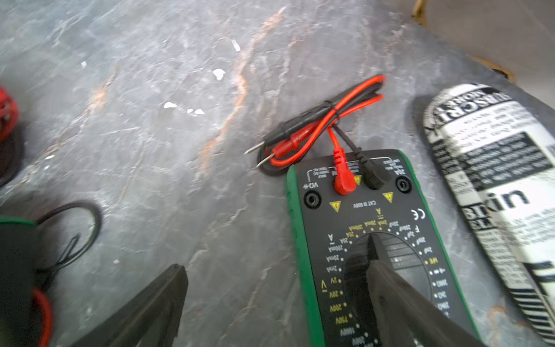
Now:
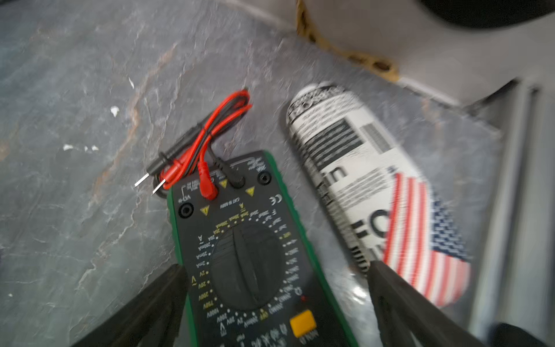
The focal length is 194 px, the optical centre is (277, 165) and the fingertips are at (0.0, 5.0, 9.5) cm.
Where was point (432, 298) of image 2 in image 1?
out of view
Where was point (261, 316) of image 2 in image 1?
out of view
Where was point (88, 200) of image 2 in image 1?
[195, 170]
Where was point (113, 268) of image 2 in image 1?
[226, 254]
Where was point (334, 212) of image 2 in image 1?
[490, 242]
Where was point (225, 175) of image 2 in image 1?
[362, 170]
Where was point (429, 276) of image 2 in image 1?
out of view
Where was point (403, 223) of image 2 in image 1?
out of view
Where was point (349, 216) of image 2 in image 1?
[527, 253]
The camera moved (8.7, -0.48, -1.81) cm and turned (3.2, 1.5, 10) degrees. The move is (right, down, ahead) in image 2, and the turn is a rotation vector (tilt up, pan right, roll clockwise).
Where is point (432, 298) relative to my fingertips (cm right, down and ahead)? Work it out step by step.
Same point in image 1: out of view, so can't triangulate
Depth ≈ 10.1 cm
Right of the camera ≈ 8.1 cm
Down from the camera ≈ 6.5 cm
From the fingertips = (right, down, depth) − fingertips = (8.1, 6.5, 10.1) − (0.0, 5.0, 9.5) = (8.1, 1.5, 0.6) cm
Between the fingers? no
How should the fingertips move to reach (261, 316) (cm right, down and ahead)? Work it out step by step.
Same point in image 1: out of view, so can't triangulate
Depth ≈ 10.1 cm
Right of the camera ≈ -0.8 cm
Down from the camera ≈ 7.3 cm
From the fingertips = (right, down, depth) − fingertips = (-0.8, 7.3, 10.1) − (0.0, 5.0, 9.5) = (-0.8, 2.3, 0.6) cm
Between the fingers? no
